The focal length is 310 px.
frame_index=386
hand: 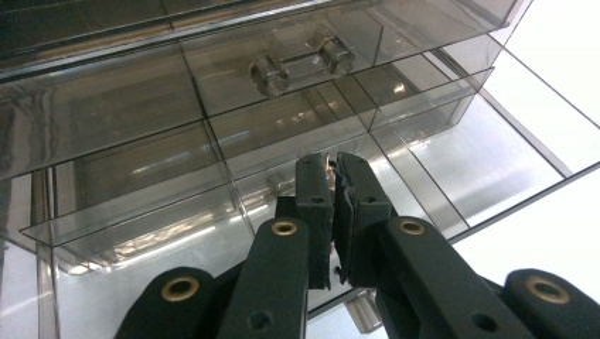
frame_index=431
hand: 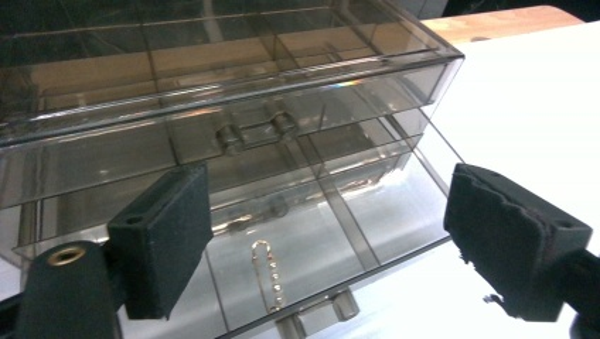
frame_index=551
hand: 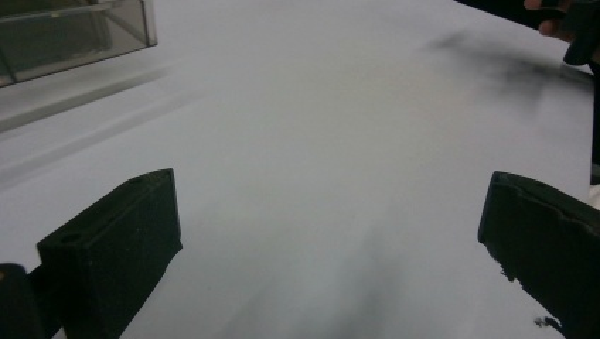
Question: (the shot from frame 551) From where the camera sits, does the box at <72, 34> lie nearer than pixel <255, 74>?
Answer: Yes.

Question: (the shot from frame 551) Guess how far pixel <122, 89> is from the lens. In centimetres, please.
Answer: 21.4 cm.

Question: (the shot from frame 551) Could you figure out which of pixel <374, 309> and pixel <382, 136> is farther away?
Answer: Pixel <382, 136>.

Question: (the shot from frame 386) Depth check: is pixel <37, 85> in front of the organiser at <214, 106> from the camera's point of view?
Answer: Yes.

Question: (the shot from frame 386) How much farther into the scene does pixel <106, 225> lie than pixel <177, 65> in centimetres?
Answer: 6.8 cm.

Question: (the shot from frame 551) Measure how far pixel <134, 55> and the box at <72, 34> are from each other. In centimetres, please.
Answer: 8.9 cm.

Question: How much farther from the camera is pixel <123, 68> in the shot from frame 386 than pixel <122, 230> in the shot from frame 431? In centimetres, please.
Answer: 2.4 cm.

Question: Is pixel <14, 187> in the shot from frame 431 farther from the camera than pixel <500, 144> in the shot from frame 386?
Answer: No.

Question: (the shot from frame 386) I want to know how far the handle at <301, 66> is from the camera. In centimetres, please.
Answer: 10.5 cm.

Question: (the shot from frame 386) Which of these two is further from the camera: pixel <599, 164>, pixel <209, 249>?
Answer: Pixel <599, 164>.

